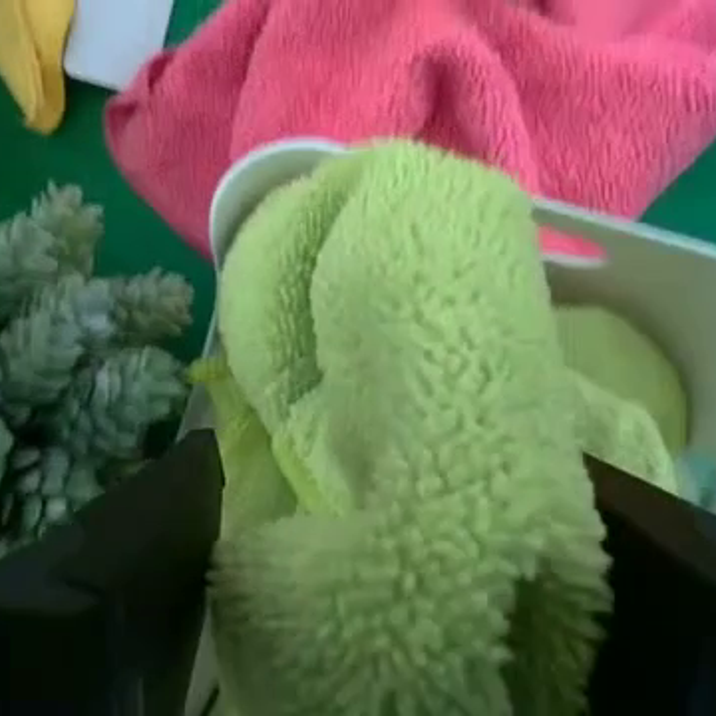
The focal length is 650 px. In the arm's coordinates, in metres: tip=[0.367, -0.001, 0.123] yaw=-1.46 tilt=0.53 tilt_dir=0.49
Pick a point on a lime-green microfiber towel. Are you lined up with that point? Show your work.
Lime-green microfiber towel: at (408, 593)
Where the gripper would land: (399, 453)
Gap right in the picture ≈ 0.010 m
Gap up in the picture ≈ -0.011 m
Picture right, in the arm's axes = (cos(yaw), sin(yaw)) = (cos(-1.46), sin(-1.46)) = (0.111, -0.994)
Picture up, in the arm's axes = (-sin(yaw), cos(yaw)) = (0.994, 0.111)
Move = gap right × picture right + gap up × picture up = 0.010 × (0.111, -0.994) + (-0.011) × (0.994, 0.111) = (-0.010, -0.011) m
Goal = tip + move = (0.367, -0.001) + (-0.010, -0.011) = (0.357, -0.012) m
Length of the move = √((-0.010)² + (-0.011)²) = 0.015 m
Lined up (within 0.02 m)? 0.015 < 0.02, so yes
